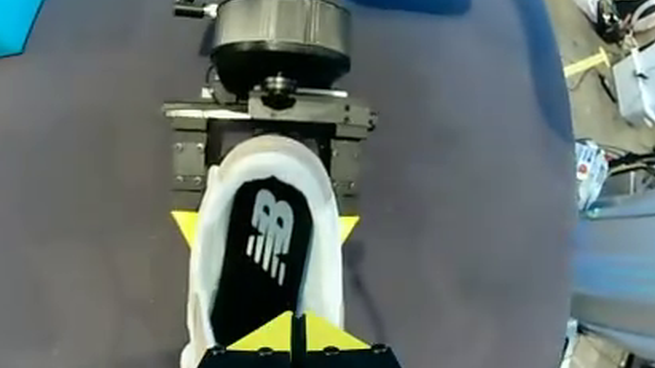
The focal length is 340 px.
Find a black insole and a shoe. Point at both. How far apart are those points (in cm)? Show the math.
Black insole: at (268, 223), depth ~ 22.2 cm
Shoe: at (265, 255), depth ~ 22.1 cm
Offset in the image plane ~ 2.1 cm
Depth offset = 22.2 - 22.1 = 0.1 cm
Distance = sqrt(offset in the image plane**2 + depth offset**2) = sqrt(2.1**2 + 0.1**2) = 2.1 cm
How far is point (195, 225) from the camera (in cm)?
20.0
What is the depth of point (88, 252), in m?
0.242
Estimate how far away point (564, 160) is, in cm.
30.0
